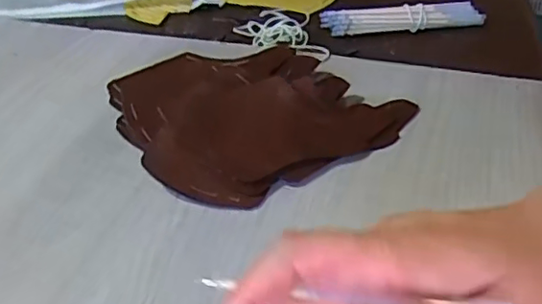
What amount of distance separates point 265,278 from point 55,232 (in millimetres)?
210

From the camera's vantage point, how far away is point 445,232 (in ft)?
0.685

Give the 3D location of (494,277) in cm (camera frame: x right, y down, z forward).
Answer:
(7.2, 4.0, 20.0)

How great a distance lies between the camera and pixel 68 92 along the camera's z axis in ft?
1.568

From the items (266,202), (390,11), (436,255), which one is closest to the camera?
(436,255)

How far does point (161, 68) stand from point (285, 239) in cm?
27.8

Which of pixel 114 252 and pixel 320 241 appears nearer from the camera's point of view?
pixel 320 241

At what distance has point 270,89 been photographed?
0.409 meters

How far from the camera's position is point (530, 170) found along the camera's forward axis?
1.335ft

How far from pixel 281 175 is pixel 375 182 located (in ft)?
0.197

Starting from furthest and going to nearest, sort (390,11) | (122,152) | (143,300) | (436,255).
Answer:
(390,11), (122,152), (143,300), (436,255)

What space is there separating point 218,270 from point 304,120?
0.126 m

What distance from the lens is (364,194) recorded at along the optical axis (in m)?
0.387

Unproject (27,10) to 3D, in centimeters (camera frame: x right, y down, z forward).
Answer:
(-26.2, -15.3, 64.1)

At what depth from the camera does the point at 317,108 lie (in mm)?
425

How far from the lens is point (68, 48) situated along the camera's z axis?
0.553 meters

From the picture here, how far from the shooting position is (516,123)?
442 mm

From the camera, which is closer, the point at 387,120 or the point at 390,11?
the point at 387,120

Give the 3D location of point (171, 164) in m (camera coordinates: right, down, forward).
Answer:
(-0.063, 0.008, 0.383)

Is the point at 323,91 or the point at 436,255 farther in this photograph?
the point at 323,91

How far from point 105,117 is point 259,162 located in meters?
0.132

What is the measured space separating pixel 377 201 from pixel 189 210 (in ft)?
0.386

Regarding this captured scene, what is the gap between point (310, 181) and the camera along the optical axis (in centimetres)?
38.9
